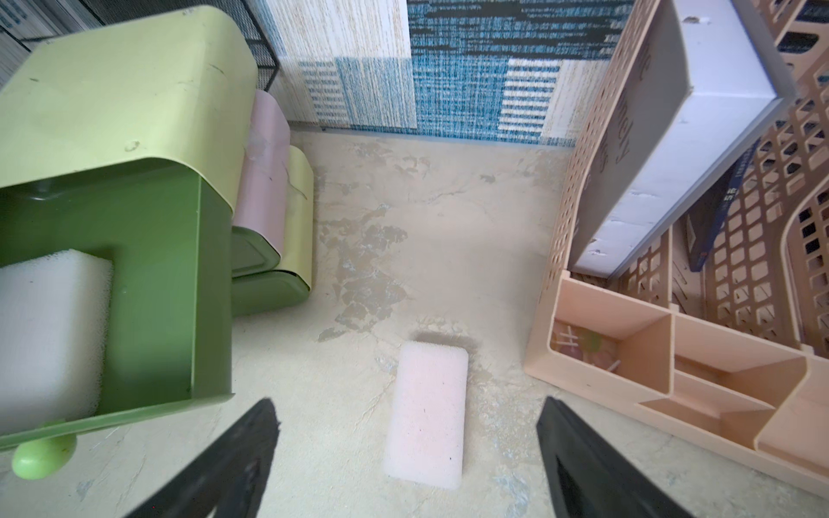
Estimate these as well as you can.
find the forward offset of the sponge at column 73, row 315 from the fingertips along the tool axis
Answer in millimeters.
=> 100mm more.
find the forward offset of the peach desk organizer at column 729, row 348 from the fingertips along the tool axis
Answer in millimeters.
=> 116mm more.
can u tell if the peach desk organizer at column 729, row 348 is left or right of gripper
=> right
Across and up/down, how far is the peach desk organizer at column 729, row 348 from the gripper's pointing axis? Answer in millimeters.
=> It's 252mm right and 76mm down in the gripper's frame.
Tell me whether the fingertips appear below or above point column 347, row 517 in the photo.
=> The fingertips appear above point column 347, row 517 in the photo.
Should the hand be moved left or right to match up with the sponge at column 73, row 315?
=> Left!
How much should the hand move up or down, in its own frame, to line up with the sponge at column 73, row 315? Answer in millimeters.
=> The gripper's vertical error to the sponge at column 73, row 315, expressed in its own frame, is 38mm down.
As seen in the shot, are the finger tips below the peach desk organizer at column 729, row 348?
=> Yes.
